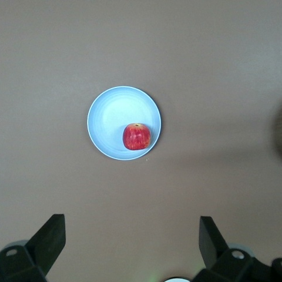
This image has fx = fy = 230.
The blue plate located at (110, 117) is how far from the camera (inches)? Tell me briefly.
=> Roughly 24.9 inches.
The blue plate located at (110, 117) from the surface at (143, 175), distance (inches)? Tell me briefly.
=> ~7.5 inches
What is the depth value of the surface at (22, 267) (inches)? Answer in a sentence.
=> It's roughly 3.7 inches from the lens.
